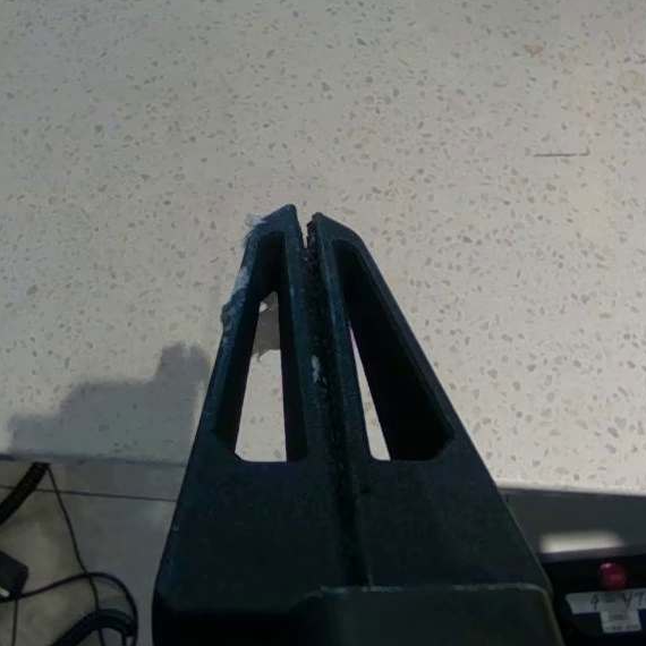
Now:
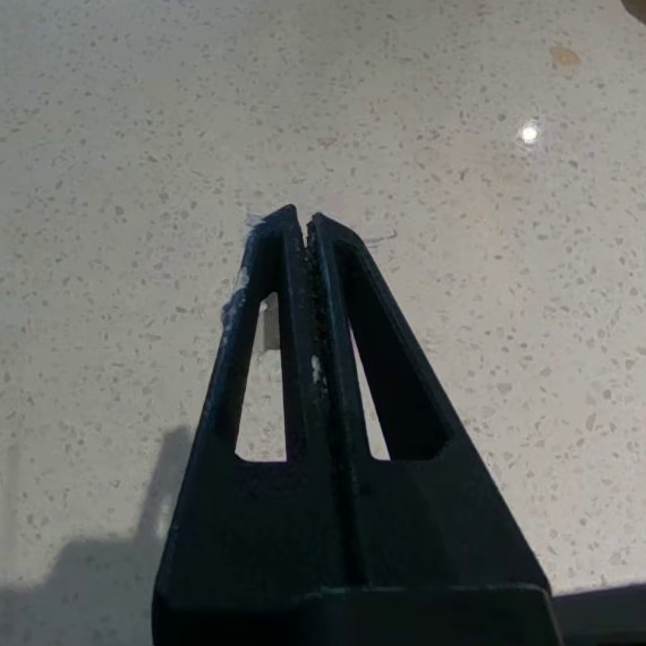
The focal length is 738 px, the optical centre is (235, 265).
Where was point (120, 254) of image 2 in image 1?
[323, 129]
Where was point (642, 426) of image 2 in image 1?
out of view
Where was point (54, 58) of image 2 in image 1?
out of view
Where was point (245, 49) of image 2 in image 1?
out of view
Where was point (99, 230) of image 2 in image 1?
[305, 103]
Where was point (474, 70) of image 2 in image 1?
out of view
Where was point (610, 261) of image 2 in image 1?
out of view
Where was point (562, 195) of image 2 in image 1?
out of view
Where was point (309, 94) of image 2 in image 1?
out of view
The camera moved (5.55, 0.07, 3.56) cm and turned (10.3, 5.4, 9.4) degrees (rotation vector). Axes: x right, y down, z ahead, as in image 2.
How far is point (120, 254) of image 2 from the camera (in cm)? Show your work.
In image 1: (323, 129)
Lens distortion: small
With the camera's turn undone = (323, 129) rotated by (-10.3, -5.4, -9.4) degrees = (240, 257)
Disparity in x = 240 − 120 = 120 px
Pixels from centre = 240 − 235 = 5 px
Depth = (focal length × move right − pixels from centre × move ahead) / disparity = (738 × 5.55 − 5 × 3.56) / 120 = (4095.9 − 17.8) / 120 = 4078.1 / 120 = 34.0 cm
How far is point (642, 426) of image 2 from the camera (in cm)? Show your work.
In image 1: out of view, so can't triangulate
Estimated depth ≈ 28.8 cm
